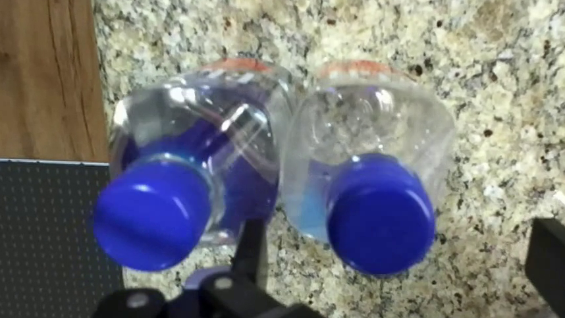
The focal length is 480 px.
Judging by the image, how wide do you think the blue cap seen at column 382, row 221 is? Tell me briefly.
The blue cap seen at column 382, row 221: about 0.028 m.
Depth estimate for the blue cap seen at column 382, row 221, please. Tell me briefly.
I'd estimate 0.129 m.
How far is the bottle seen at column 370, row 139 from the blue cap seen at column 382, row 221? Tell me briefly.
Roughly 0.043 m in a straight line.
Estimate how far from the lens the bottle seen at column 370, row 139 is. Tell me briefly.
The camera is 0.163 m from the bottle seen at column 370, row 139.
